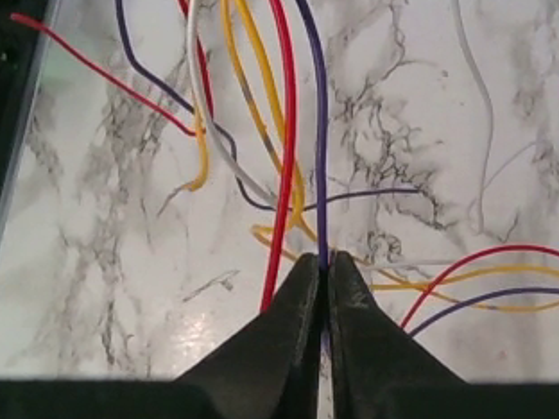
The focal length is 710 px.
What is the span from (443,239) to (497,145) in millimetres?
52

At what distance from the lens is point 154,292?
337mm

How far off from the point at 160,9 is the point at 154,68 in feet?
0.147

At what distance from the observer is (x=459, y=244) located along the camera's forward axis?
302mm

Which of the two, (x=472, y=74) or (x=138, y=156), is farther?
(x=138, y=156)

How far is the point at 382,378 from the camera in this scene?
3.28 inches

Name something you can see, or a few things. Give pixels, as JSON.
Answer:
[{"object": "purple strand", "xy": [321, 151]}]

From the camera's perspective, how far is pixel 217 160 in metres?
0.362

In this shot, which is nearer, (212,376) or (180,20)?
(212,376)

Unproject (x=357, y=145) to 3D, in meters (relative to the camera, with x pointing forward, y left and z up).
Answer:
(0.339, -0.038, 0.031)

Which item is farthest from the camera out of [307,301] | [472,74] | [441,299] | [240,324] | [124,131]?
[124,131]

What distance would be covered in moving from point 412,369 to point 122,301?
0.890 feet

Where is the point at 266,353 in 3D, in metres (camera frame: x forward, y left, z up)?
(0.093, 0.002, -0.019)

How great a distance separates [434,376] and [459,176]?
24.3 cm

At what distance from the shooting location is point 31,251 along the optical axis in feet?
1.215

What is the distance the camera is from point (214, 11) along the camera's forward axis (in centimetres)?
40.9

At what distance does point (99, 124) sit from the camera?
15.58 inches

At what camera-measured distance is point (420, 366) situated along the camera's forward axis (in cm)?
8.7
